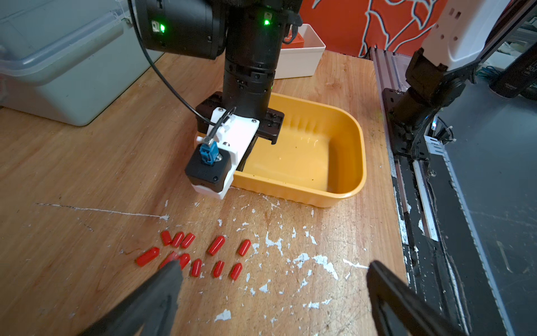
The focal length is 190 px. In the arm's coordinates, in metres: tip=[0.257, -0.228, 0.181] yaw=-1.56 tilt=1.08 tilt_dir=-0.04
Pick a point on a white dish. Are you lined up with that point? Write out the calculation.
White dish: pixel (302, 58)
Where the gripper would land, going straight down: (259, 289)
Offset right in the picture ≈ 0.085 m
Offset up in the picture ≈ 0.426 m
Picture right, in the arm's axes = (cos(yaw), sin(yaw)) = (cos(-1.56), sin(-1.56)) = (0.011, -1.000)
Picture up, in the arm's axes = (-sin(yaw), cos(yaw)) = (1.000, 0.011)
Move = offset right × picture right + offset up × picture up = 0.085 × (0.011, -1.000) + 0.426 × (1.000, 0.011) = (0.427, -0.080) m
Target = tip + move = (0.257, -0.228) + (0.427, -0.080) = (0.684, -0.308) m
Length of the move = √(0.427² + (-0.080)²) = 0.434 m
Lined up (within 0.02 m)? 0.434 ≥ 0.02, so no
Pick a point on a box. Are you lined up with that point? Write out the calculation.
Box: pixel (360, 152)
Where the gripper would land, going straight down: (259, 289)
Offset right in the picture ≈ 0.143 m
Offset up in the picture ≈ 0.160 m
Picture right, in the arm's axes = (cos(yaw), sin(yaw)) = (cos(-1.56), sin(-1.56)) = (0.011, -1.000)
Picture up, in the arm's axes = (-sin(yaw), cos(yaw)) = (1.000, 0.011)
Move = offset right × picture right + offset up × picture up = 0.143 × (0.011, -1.000) + 0.160 × (1.000, 0.011) = (0.162, -0.141) m
Target = tip + move = (0.257, -0.228) + (0.162, -0.141) = (0.419, -0.369) m
Length of the move = √(0.162² + (-0.141)²) = 0.215 m
Lined up (within 0.02 m)? 0.215 ≥ 0.02, so no
